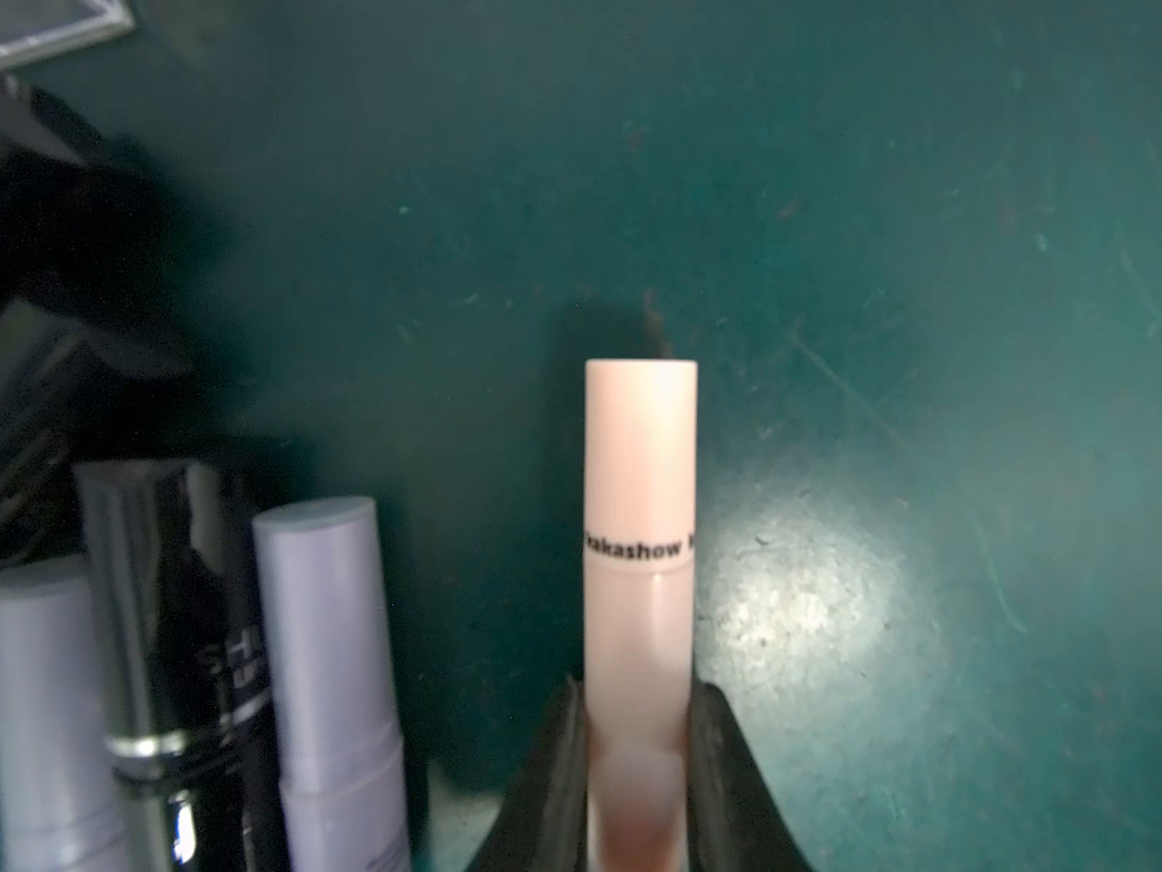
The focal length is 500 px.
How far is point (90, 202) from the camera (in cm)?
7.4
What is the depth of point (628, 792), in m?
0.081
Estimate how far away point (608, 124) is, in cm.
8.5
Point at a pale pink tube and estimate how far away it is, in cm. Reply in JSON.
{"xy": [640, 440], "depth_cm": 7.4}
